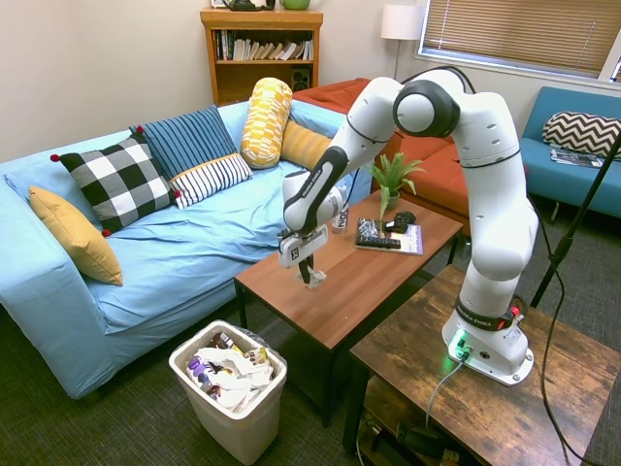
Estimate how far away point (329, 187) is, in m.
0.891
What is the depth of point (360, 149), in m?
0.855
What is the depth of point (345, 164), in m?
0.860
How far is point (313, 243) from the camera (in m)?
1.162
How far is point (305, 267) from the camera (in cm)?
115.9
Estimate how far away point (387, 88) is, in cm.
78.4
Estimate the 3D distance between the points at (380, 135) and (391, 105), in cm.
6.8
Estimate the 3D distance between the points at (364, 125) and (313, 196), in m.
0.199
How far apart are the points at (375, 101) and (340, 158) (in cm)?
13.9
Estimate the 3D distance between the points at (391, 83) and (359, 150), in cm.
15.2
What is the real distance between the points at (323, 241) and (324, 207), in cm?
24.3
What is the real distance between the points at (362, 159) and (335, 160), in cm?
6.3
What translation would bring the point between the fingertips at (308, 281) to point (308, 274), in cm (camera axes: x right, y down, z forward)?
0.0, -2.4, -2.7
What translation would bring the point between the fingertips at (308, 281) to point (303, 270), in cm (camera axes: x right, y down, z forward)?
-1.5, -3.6, -3.0
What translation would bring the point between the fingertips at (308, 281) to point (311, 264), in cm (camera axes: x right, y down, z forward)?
1.2, -5.3, -1.9
